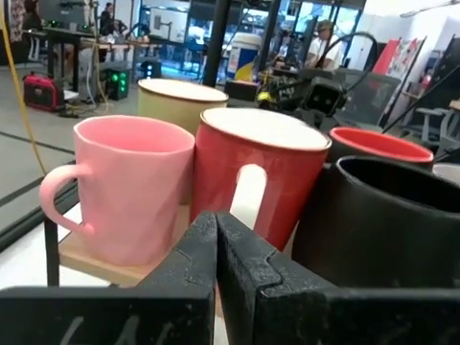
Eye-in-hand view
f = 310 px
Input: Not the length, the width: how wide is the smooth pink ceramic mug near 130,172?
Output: 9.0 cm.
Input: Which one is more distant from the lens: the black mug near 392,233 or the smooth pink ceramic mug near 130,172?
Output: The smooth pink ceramic mug.
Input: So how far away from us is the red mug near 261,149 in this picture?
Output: 18.7 cm.
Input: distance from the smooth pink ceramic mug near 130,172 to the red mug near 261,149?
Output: 8.5 cm.
